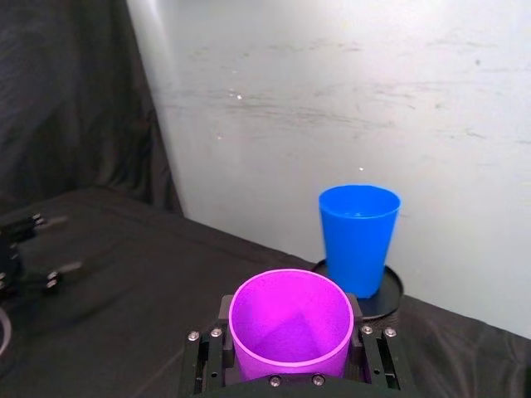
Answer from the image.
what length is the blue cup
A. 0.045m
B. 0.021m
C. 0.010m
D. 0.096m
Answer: D
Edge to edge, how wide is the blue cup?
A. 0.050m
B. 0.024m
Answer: A
